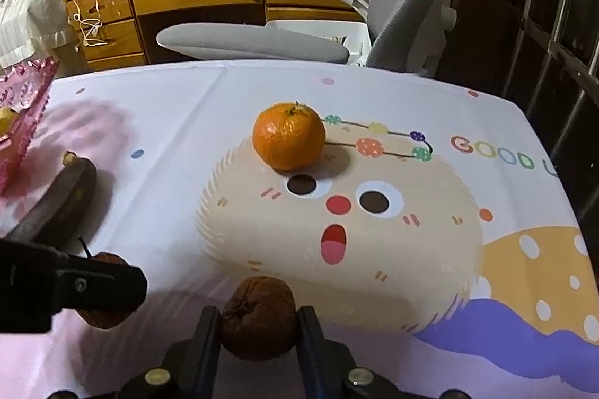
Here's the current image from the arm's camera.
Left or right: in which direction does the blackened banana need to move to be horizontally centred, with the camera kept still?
Right
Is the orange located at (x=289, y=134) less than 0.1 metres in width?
Yes
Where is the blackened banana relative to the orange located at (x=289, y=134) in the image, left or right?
Left
